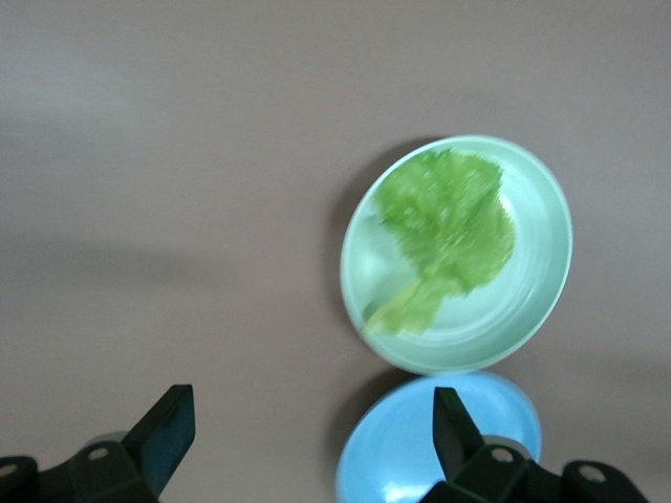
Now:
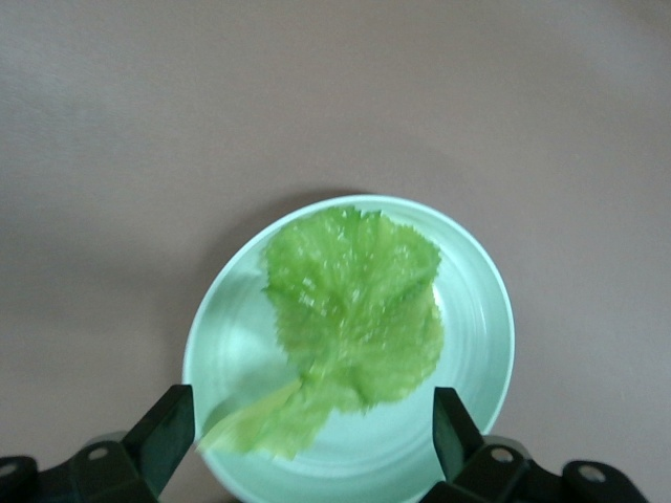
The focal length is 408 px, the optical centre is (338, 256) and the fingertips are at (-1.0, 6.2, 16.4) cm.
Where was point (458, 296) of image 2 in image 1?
[521, 196]
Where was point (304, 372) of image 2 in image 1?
[421, 272]
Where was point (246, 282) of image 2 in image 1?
[368, 220]
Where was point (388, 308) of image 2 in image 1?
[469, 218]
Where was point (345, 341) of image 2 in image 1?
[443, 247]
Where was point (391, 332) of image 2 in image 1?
[474, 234]
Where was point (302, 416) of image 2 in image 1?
[424, 303]
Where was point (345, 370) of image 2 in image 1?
[447, 267]
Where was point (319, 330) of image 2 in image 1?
[425, 242]
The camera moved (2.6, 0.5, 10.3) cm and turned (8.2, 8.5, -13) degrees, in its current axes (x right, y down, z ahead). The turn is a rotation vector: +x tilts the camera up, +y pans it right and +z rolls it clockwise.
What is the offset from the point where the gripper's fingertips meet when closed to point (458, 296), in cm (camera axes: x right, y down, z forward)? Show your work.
Match in image 1: (521, 196)
Lens distortion: small
Corrected for the turn = (521, 196) rotated by (-8.2, -8.5, 13) degrees = (454, 290)
Parallax in y = 290 − 296 = -6 px, too small to triangulate
Depth ≈ 25.7 cm
Right of the camera = (x − centre x) × depth ÷ focal length = (458 − 338) × 25.7 ÷ 408 = 7.6 cm
Down from the camera = (y − centre y) × depth ÷ focal length = (296 − 256) × 25.7 ÷ 408 = 2.5 cm
From the fingertips = (right, down, depth) − fingertips = (7.6, 2.5, 25.7) − (-1.0, 6.2, 16.4) = (8.6, -3.7, 9.3) cm
Between the fingers? no
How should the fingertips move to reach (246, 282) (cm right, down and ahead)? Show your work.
Match in image 1: (368, 220)
Lens distortion: small
Corrected for the turn = (368, 220) rotated by (-8.2, -8.5, 13) degrees = (308, 279)
Parallax in x = 308 − 246 = 62 px
Pixels from centre = 308 − 338 = -30 px
Depth = (focal length × move right − pixels from centre × move ahead) ÷ parallax = (408 × 2.6 − (-30) × 10.3) ÷ 62 = (1060.8 − (-309)) ÷ 62 = 1369.8 ÷ 62 = 22.1 cm
Right of the camera = (x − centre x) × depth ÷ focal length = (246 − 338) × 22.1 ÷ 408 = -5.0 cm
Down from the camera = (y − centre y) × depth ÷ focal length = (282 − 256) × 22.1 ÷ 408 = 1.4 cm
From the fingertips = (right, down, depth) − fingertips = (-5.0, 1.4, 22.1) − (-1.0, 6.2, 16.4) = (-4.0, -4.8, 5.7) cm
Between the fingers? no
